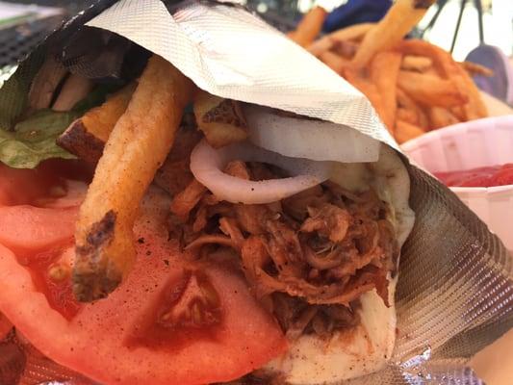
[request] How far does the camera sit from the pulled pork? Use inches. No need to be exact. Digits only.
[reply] 9
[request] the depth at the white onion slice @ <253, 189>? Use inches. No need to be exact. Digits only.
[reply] 9
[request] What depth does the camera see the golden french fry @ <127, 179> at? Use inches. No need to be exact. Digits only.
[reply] 9
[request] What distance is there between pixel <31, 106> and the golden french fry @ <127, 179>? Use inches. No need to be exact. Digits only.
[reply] 3
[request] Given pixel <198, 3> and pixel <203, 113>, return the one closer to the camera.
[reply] pixel <203, 113>
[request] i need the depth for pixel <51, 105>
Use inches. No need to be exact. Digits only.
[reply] 11
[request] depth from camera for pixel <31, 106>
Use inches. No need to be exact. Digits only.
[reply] 11
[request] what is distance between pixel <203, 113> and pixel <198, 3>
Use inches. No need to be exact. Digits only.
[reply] 2
